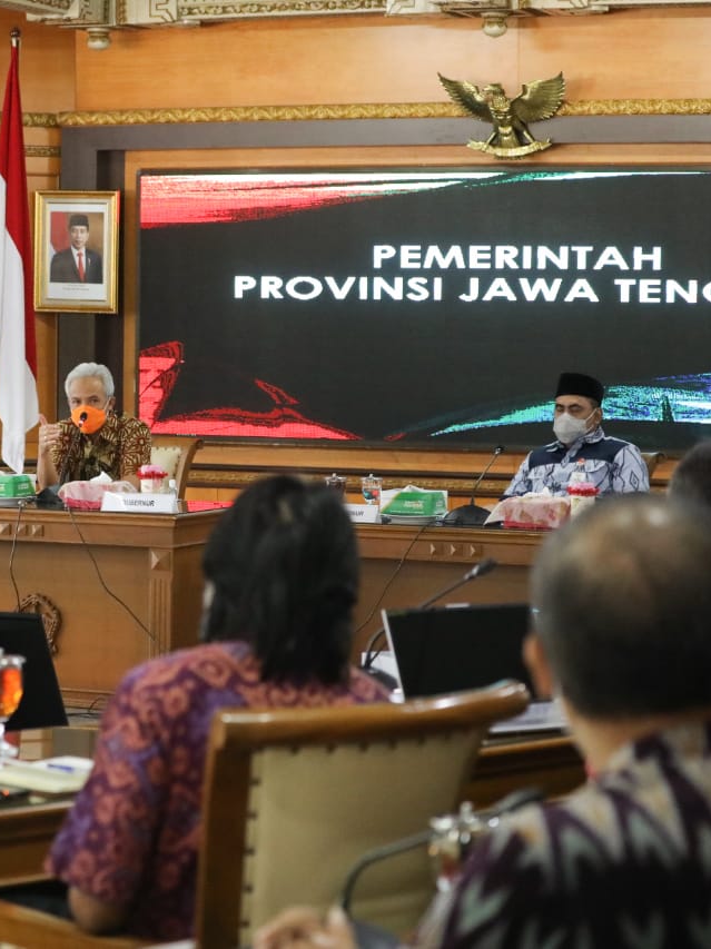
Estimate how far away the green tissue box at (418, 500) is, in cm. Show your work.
Opposite edges: (382, 502), (448, 502)
Real size parallel to the image plane ~ 23.3 cm
Size in pixels = 448 - 382 = 66 px
Focal length ~ 1820 px
Distance from the camera = focal length * real size / size in pixels = 1820 * 23.3 / 66 = 642.5 cm
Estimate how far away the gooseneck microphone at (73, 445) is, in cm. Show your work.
Opposite edges: (72, 414), (78, 480)
Real size parallel to the image plane ~ 25.8 cm
Size in pixels = sqrt((78 - 72)**2 + (480 - 414)**2) = 66 px
Distance from the camera = focal length * real size / size in pixels = 1820 * 25.8 / 66 = 711.5 cm
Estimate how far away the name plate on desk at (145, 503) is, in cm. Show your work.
Opposite edges: (102, 501), (180, 504)
Real size parallel to the image plane ~ 27.7 cm
Size in pixels = sqrt((180 - 102)**2 + (504 - 501)**2) = 78 px
Distance from the camera = focal length * real size / size in pixels = 1820 * 27.7 / 78 = 646.3 cm
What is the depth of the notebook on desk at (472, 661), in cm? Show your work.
Opposite edges: (383, 612), (563, 726)
Real size parallel to the image plane ~ 35.4 cm
Size in pixels = sqrt((563 - 383)**2 + (726 - 612)**2) = 213 px
Distance from the camera = focal length * real size / size in pixels = 1820 * 35.4 / 213 = 302.5 cm
